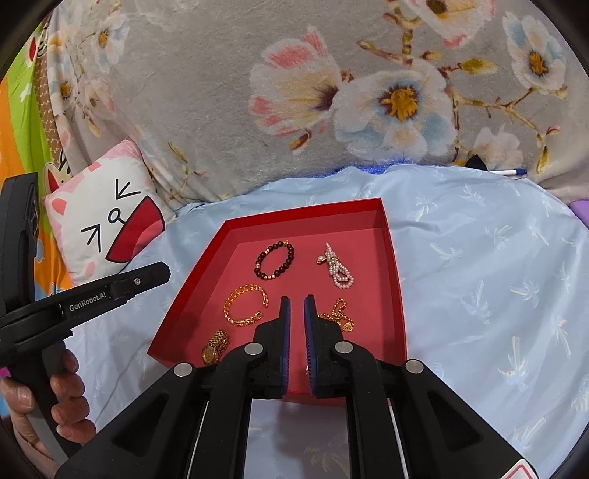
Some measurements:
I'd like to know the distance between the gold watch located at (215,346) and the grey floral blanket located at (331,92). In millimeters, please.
397 mm
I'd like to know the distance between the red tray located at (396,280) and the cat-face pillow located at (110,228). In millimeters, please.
580 mm
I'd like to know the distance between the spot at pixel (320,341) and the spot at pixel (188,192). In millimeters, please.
586 mm
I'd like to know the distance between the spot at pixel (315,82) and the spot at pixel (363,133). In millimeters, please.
125 mm
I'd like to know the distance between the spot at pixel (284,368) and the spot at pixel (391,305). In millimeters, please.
176 mm
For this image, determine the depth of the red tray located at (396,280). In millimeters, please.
184 mm
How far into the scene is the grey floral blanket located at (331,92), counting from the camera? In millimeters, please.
308 mm
